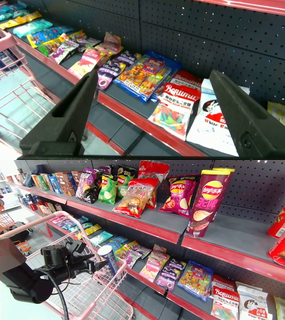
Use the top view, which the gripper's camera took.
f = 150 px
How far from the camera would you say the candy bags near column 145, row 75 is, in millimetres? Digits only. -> 575
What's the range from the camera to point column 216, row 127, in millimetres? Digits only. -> 427
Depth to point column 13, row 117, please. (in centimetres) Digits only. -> 108.8
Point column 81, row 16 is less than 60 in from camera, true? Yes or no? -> Yes
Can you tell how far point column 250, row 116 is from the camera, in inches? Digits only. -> 3.1
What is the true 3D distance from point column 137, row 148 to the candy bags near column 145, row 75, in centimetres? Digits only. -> 46.2
